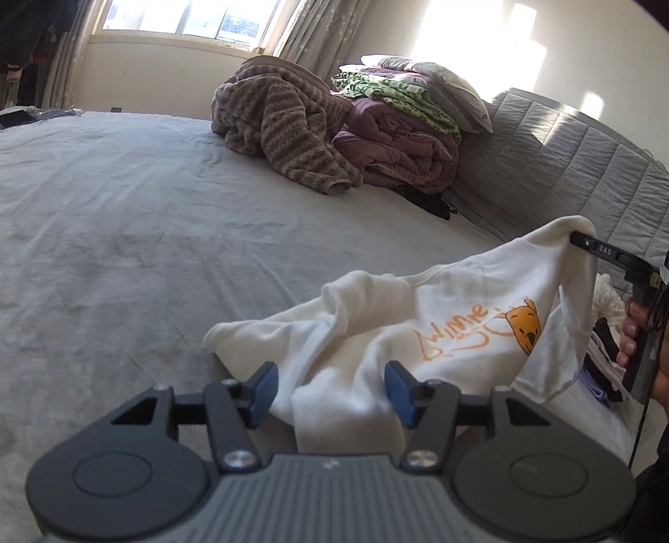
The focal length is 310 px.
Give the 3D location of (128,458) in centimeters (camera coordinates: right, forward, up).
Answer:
(-4.5, 5.2, -3.7)

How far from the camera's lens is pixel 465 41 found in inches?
46.38

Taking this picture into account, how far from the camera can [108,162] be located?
46.2 cm

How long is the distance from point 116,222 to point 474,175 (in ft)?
4.022

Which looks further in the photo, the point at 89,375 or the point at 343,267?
the point at 343,267

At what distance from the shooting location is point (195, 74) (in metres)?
1.710

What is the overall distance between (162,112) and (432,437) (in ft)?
8.313

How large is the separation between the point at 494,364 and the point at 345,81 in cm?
133.1

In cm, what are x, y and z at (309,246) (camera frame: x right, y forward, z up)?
(-3.0, 44.2, 6.8)

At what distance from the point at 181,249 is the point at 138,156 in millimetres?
418

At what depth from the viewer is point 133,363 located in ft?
0.612

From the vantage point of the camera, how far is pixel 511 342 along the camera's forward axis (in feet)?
0.664

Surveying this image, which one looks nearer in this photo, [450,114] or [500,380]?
[500,380]

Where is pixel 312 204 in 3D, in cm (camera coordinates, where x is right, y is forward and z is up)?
(-3.6, 61.1, 18.2)

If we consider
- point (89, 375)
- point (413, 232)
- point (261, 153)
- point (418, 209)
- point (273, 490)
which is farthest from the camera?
point (418, 209)

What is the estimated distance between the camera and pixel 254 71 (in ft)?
2.307

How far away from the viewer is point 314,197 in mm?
650

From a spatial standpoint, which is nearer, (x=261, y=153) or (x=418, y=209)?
(x=261, y=153)

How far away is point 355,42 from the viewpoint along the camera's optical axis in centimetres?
197.6

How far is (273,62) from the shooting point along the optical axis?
705 mm

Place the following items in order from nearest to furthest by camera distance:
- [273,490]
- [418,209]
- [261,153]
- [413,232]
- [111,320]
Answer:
[273,490], [111,320], [413,232], [261,153], [418,209]

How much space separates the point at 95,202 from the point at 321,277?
339 mm

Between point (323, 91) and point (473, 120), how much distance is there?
0.643 m
